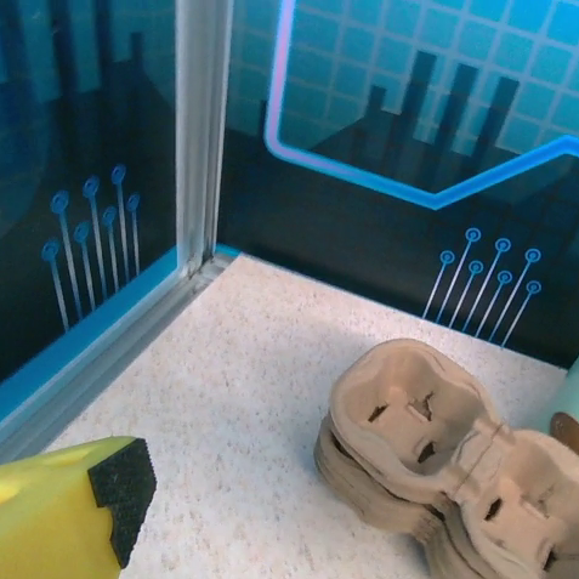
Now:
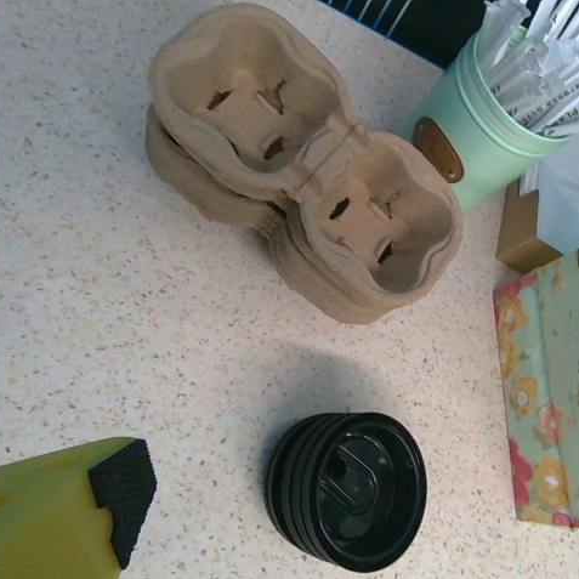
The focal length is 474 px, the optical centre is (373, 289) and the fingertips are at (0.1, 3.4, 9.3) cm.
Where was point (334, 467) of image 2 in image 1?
out of view
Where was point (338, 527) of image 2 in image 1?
out of view
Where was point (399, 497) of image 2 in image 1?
out of view
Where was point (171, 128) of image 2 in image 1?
[346, 439]
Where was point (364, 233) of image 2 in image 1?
[523, 535]
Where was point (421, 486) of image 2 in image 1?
out of view
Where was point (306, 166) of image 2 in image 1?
[462, 467]
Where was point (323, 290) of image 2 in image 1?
out of view
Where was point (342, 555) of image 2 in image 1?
out of view
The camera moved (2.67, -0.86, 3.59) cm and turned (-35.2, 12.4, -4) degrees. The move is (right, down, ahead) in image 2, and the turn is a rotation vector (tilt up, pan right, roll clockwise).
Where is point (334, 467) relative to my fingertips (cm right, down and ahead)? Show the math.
Same point in image 1: out of view, so can't triangulate
Estimated depth ≈ 29.7 cm
Right of the camera = (x − centre x) × depth / focal length = (334 − 373) × 29.7 / 474 = -2.4 cm
Down from the camera = (y − centre y) × depth / focal length = (467 − 289) × 29.7 / 474 = 11.2 cm
Offset = (right, down, depth) − fingertips = (-2.4, 11.2, 29.7) − (0.1, 3.4, 9.3) = (-2.5, 7.8, 20.4) cm
Is that point where the fingertips would close? no
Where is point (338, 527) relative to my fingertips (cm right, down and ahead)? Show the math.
Same point in image 1: out of view, so can't triangulate
Estimated depth ≈ 28.5 cm
Right of the camera = (x − centre x) × depth / focal length = (338 − 373) × 28.5 / 474 = -2.1 cm
Down from the camera = (y − centre y) × depth / focal length = (527 − 289) × 28.5 / 474 = 14.3 cm
Offset = (right, down, depth) − fingertips = (-2.1, 14.3, 28.5) − (0.1, 3.4, 9.3) = (-2.2, 10.9, 19.2) cm
Is that point where the fingertips would close? no
